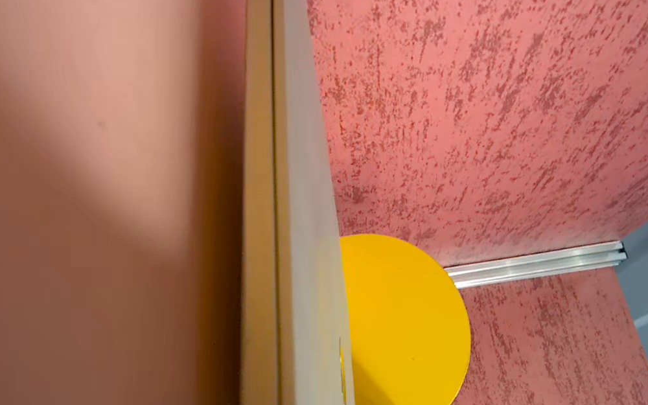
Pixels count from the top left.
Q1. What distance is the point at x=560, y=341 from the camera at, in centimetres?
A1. approximately 80.9 cm

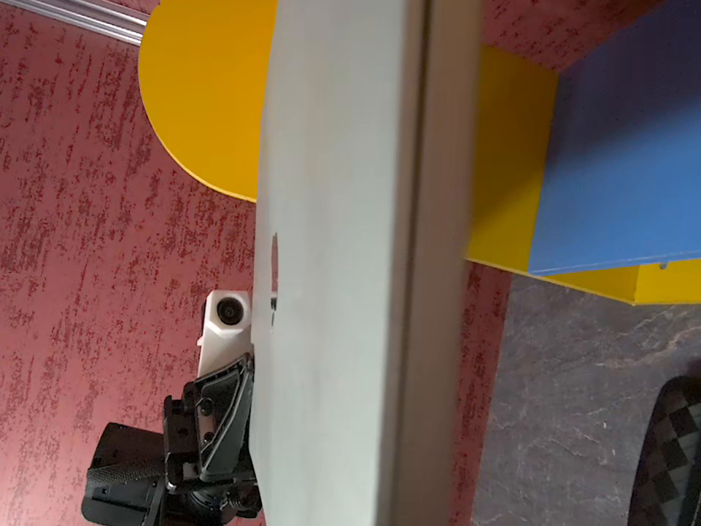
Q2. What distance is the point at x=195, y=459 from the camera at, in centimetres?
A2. approximately 33.0 cm

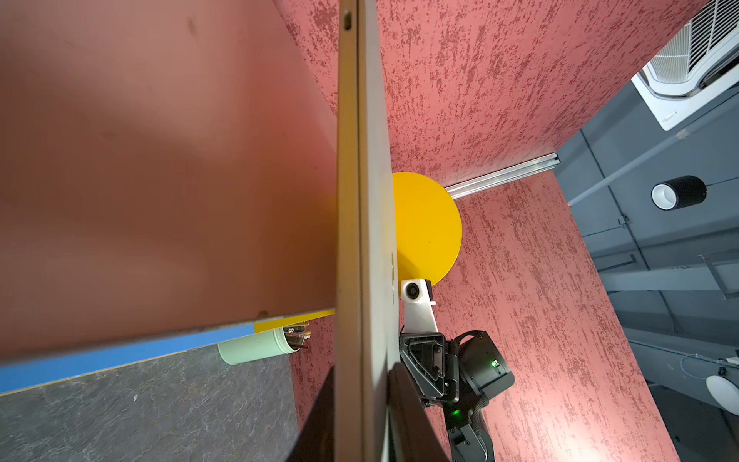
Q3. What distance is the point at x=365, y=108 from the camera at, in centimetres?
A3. approximately 7.1 cm

